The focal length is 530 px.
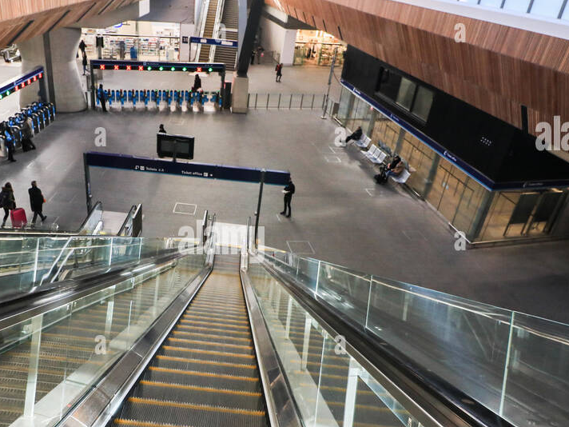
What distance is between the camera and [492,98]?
1302cm

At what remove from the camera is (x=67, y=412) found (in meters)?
3.24

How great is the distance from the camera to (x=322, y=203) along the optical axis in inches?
747

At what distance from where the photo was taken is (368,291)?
497cm

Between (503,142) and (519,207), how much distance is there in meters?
2.38

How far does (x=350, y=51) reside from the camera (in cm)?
2717

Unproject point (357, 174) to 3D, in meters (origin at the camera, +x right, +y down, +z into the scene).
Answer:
(2.83, -1.45, 22.01)

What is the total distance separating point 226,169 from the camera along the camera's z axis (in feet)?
51.9

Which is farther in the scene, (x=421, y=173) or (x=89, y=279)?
(x=421, y=173)

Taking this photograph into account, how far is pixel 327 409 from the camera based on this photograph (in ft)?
11.0

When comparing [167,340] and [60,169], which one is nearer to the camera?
[167,340]

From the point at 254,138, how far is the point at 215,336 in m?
18.3

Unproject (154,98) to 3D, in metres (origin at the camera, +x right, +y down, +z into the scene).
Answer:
(-6.94, -5.99, 28.30)

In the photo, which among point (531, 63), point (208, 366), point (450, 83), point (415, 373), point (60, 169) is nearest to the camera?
point (415, 373)

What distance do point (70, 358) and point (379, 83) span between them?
22.0 metres

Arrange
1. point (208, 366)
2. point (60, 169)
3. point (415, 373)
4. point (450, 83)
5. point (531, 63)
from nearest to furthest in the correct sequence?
point (415, 373) < point (208, 366) < point (531, 63) < point (450, 83) < point (60, 169)

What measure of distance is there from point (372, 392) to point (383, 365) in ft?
0.64

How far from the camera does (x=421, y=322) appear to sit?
3953 mm

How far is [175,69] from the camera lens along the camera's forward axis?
27547 mm

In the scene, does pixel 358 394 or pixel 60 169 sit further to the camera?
pixel 60 169

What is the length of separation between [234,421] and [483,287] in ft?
38.3

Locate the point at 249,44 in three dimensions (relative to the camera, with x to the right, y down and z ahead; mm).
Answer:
(-1828, -8164, 27151)

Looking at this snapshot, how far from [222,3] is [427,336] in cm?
4464
